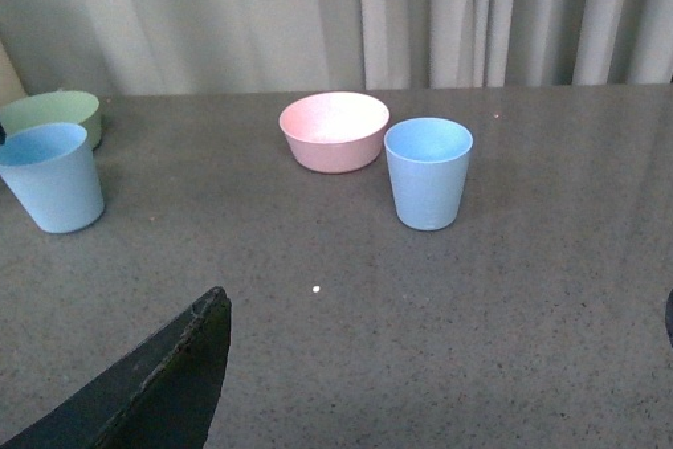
### does the blue cup at (x=427, y=149) fall within 70 centimeters of gripper tips
Yes

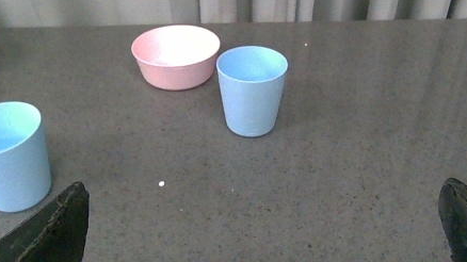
### does the cup at (x=10, y=163) fall within 46 centimeters of gripper tips
Yes

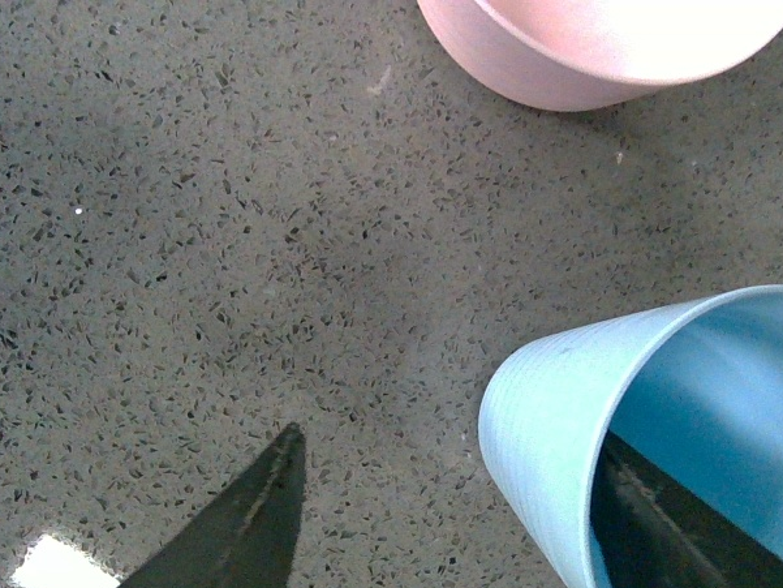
### does the cup at (x=706, y=383) fall within 10 centimeters of gripper tips
Yes

